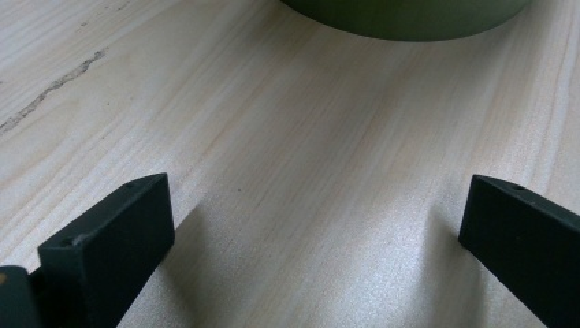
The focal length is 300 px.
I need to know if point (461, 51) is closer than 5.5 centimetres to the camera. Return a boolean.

false

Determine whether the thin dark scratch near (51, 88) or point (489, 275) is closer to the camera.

point (489, 275)

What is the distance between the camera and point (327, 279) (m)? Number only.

0.09

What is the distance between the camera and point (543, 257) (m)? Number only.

0.06

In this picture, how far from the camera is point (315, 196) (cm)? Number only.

10

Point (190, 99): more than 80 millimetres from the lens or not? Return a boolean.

true

